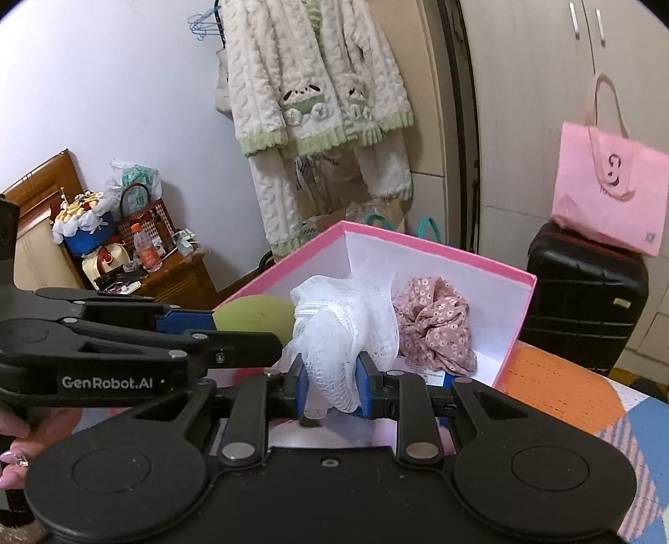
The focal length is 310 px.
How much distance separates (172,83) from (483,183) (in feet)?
4.130

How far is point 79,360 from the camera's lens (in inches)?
2.93

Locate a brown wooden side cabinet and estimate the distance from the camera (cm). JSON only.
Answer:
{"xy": [180, 280], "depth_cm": 97.8}

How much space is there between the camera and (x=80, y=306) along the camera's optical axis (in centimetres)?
12.0

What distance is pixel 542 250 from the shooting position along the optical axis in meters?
0.631

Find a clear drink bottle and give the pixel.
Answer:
(146, 251)

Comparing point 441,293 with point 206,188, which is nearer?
point 441,293

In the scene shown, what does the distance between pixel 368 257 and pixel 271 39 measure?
69.6cm

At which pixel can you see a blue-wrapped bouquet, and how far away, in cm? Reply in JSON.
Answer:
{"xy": [84, 226], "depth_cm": 78.3}

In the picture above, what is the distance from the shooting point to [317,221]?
1.185 meters

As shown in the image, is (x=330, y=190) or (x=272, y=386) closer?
(x=272, y=386)

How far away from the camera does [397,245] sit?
0.292 m

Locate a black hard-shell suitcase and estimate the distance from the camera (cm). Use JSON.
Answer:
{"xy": [586, 305], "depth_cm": 57.3}

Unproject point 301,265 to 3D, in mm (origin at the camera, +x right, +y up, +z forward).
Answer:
(-28, 25, 303)

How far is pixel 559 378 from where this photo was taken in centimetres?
24.1

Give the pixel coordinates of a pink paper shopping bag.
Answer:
(611,196)

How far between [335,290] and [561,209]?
71.8cm

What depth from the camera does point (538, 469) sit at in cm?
4.1

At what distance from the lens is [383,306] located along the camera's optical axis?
0.545 ft

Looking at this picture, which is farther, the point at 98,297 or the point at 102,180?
the point at 102,180

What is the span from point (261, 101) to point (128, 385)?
30.48 inches

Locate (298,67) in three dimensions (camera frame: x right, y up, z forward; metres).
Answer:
(-0.084, 0.597, 0.672)
